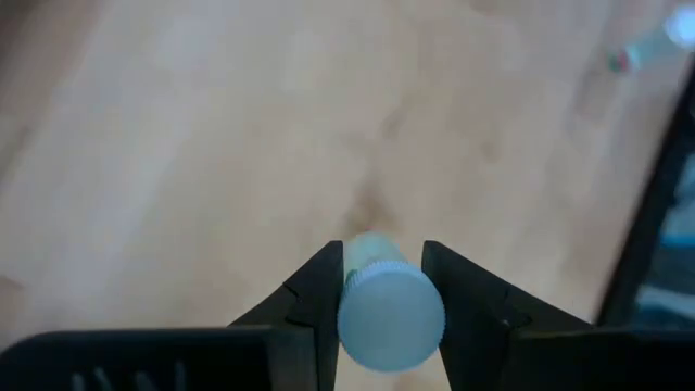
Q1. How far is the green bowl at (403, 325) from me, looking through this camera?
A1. I can't find the green bowl in this picture.

Q2. Find the depth of the white-capped bottle at (388, 315).
A2. around 83 mm

